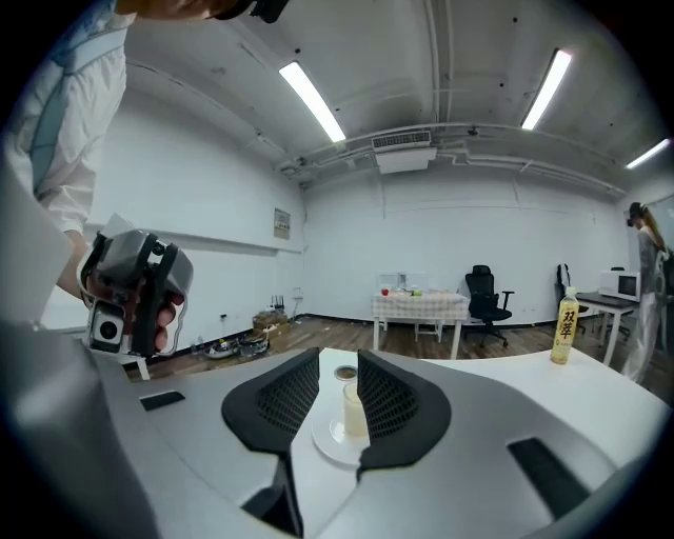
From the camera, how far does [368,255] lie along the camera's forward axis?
280.6 cm

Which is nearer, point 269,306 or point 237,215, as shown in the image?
point 237,215

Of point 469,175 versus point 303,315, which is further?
point 303,315

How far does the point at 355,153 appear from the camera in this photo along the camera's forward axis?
2.280m

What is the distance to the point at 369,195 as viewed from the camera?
2772 millimetres

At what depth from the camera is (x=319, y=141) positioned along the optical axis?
2199 mm

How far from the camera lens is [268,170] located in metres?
2.329

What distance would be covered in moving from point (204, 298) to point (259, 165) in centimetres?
217.4

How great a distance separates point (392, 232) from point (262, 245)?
217.9 cm

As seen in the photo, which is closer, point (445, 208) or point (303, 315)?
point (445, 208)

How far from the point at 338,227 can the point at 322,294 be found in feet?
4.446

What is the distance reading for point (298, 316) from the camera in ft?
10.537

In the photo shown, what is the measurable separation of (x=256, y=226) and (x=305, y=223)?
124.7 centimetres

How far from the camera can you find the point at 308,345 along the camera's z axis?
6.568ft

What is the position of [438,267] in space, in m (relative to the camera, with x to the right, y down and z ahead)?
(1.640, -0.050, 2.353)

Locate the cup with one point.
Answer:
[354,410]

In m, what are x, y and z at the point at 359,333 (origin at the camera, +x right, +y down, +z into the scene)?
(0.339, 1.004, 2.445)

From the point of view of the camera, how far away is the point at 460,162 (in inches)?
73.94
